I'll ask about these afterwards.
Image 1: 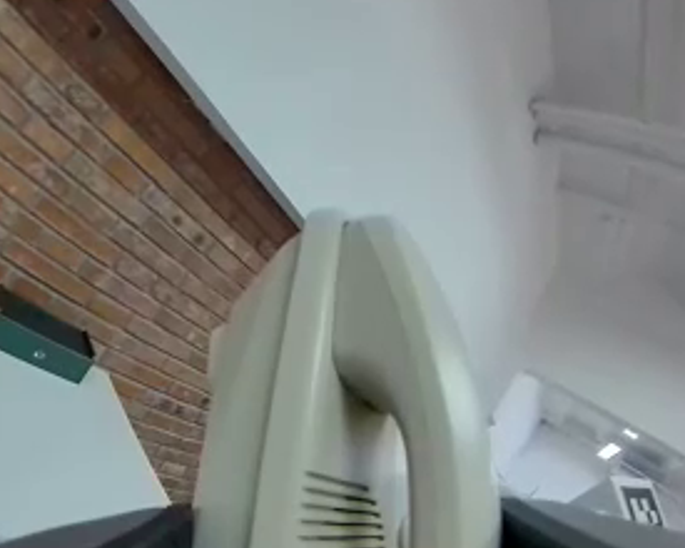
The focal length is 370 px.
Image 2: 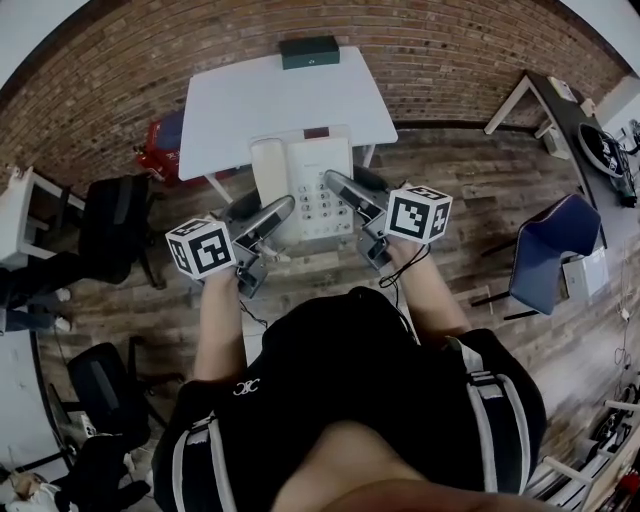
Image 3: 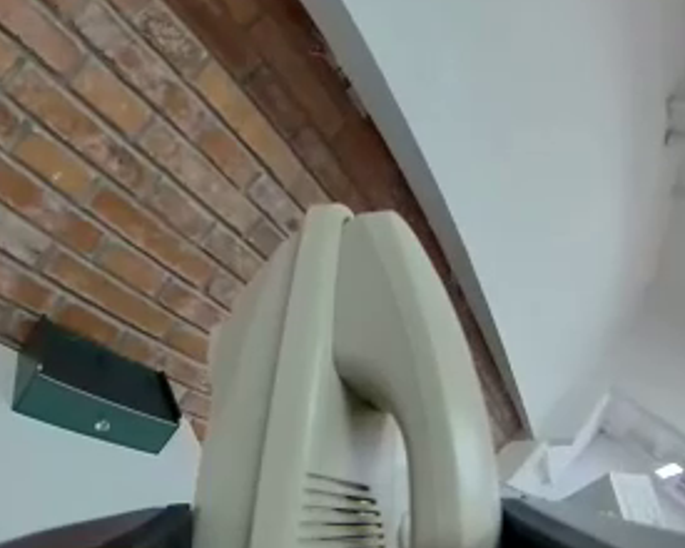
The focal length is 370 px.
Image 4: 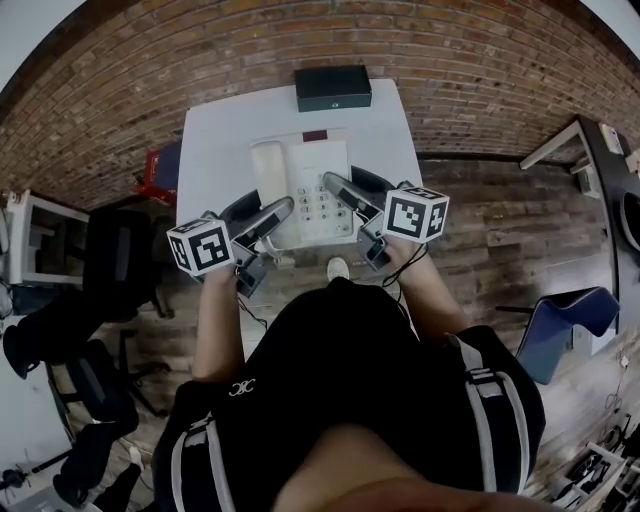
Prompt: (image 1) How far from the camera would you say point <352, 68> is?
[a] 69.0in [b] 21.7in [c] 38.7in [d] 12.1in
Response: [c] 38.7in

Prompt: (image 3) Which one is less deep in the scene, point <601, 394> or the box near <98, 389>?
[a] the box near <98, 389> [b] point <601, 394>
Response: [a] the box near <98, 389>

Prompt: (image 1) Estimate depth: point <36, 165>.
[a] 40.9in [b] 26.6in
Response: [b] 26.6in

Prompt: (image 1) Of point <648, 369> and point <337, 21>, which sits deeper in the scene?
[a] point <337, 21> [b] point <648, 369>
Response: [b] point <648, 369>

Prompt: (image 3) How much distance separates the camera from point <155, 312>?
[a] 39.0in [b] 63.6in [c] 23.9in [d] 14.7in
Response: [c] 23.9in

